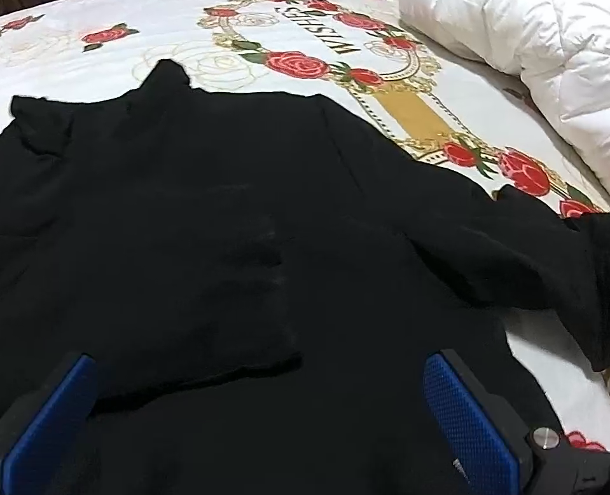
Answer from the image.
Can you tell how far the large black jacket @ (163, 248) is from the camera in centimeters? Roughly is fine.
Close to 21 centimeters.

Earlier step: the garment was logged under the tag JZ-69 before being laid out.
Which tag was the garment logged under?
The garment was logged under the tag JZ-69.

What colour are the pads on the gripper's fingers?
The pads on the gripper's fingers are blue.

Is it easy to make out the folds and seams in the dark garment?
No, the fabric is so dark that most of its folds and seams are hard to make out.

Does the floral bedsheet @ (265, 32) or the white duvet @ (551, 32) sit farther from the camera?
The floral bedsheet is more distant.

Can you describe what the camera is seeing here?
A dark garment is spread out on a bed covered with a patterned sheet, with one sleeve reaching toward the right. A puffy white cover is bunched up in the upper right corner. The two fingers of a gripper show at the bottom left and bottom right.

